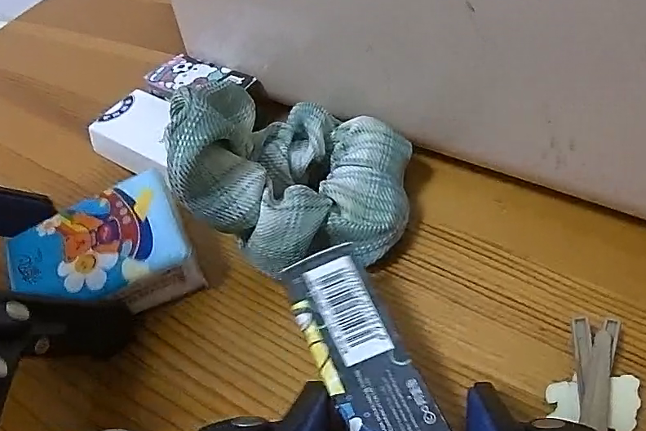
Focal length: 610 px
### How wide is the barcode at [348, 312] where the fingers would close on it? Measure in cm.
That'd be about 1.4 cm.

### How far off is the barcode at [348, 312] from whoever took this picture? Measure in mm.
Around 153 mm.

